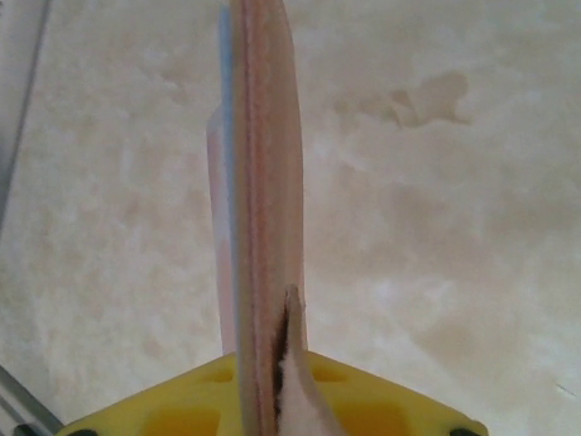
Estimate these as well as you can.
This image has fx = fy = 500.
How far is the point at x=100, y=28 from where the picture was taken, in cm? 48.2
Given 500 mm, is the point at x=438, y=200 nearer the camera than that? Yes.
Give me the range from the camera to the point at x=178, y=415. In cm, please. 7.1
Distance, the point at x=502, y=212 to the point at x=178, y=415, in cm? 18.6
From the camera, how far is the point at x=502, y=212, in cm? 22.0
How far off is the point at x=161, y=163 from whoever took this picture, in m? 0.384
